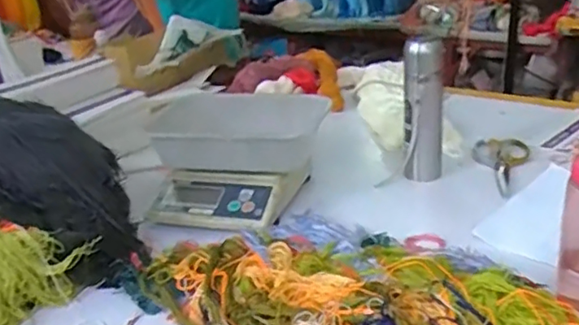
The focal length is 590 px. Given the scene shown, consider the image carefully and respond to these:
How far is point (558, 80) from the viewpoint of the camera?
2.461 metres

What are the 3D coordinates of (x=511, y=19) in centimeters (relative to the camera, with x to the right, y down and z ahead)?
(88.4, -57.3, 234.1)

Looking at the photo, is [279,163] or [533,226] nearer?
[533,226]

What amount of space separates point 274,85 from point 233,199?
1.964 ft

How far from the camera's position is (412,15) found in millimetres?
2688

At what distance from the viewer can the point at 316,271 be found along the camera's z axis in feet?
2.143

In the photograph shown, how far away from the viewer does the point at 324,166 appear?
1528mm

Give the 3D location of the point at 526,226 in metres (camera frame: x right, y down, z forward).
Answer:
(0.331, 0.089, 0.818)

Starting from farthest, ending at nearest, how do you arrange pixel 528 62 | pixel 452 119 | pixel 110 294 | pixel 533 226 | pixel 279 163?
pixel 528 62, pixel 452 119, pixel 279 163, pixel 533 226, pixel 110 294

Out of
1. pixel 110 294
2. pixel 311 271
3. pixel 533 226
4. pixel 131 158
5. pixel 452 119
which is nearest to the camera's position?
pixel 311 271

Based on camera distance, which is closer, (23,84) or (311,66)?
(23,84)

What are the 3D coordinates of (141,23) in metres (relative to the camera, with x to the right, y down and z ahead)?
(-0.642, -0.603, 2.539)

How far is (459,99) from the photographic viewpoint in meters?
1.290

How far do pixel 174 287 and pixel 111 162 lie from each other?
27.9 centimetres

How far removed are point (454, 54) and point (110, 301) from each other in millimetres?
2171

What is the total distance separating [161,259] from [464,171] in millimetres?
536

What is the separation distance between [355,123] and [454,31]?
4.179 ft

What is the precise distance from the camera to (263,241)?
0.736 m

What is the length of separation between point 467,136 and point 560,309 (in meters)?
0.757

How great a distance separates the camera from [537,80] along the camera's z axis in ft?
8.104

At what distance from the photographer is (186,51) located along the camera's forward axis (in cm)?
153.6

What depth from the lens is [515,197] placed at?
888 mm

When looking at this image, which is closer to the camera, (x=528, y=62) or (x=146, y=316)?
(x=146, y=316)
